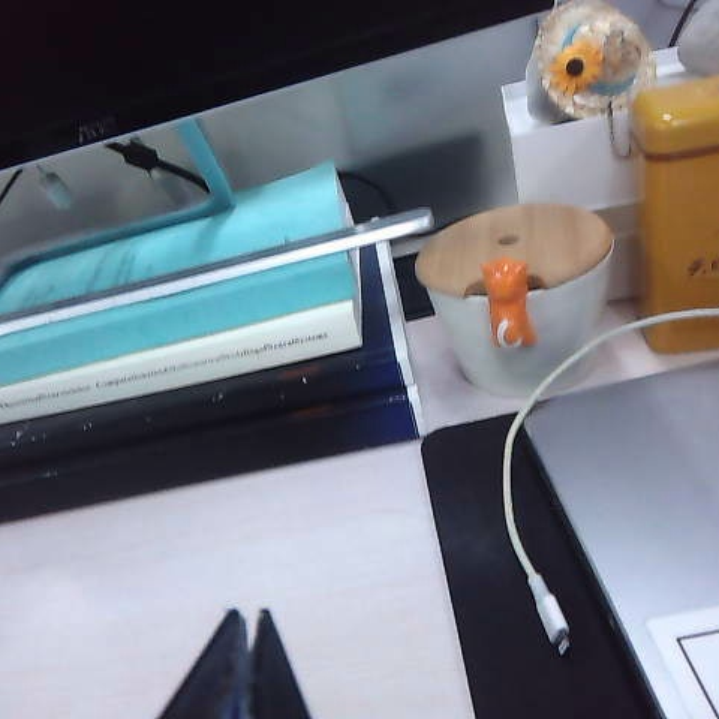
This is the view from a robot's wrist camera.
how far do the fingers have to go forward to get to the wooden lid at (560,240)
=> Looks like 28.6 cm.
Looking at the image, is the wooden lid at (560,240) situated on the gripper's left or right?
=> The wooden lid at (560,240)? right.
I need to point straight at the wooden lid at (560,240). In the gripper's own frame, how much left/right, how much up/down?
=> Shift 13.3 cm right and 5.6 cm down.
